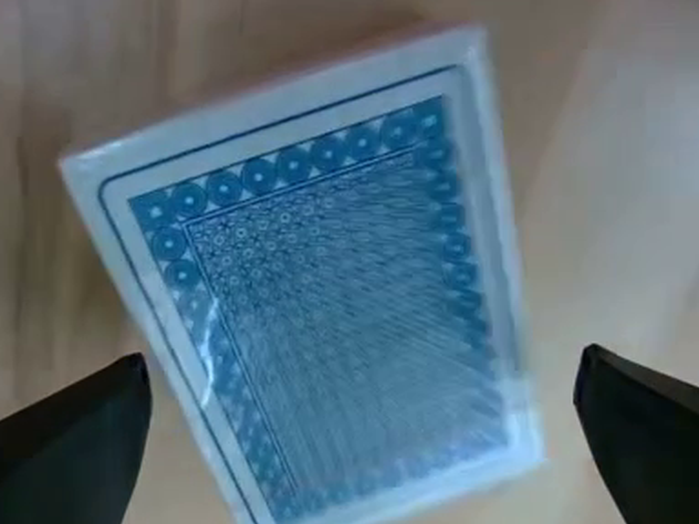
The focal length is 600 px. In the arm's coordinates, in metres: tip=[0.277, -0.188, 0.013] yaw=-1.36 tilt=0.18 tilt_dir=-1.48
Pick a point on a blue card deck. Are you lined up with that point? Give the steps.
Blue card deck: pixel (325, 291)
Spot straight below the gripper: (376, 380)
Error right in the image ≈ -0.009 m
Error up in the image ≈ 0.019 m
Image right, in the arm's axes = (cos(yaw), sin(yaw)) = (cos(-1.36), sin(-1.36)) = (0.209, -0.978)
Image up, in the arm's axes = (-sin(yaw), cos(yaw)) = (0.978, 0.209)
Move = error right × image right + error up × image up = -0.009 × (0.209, -0.978) + 0.019 × (0.978, 0.209) = (0.017, 0.013) m
Goal = tip + move = (0.277, -0.188) + (0.017, 0.013) = (0.294, -0.175) m
Distance to move = √(0.017² + 0.013²) = 0.021 m
Lined up (within 0.02 m)? 0.021 ≥ 0.02, so no
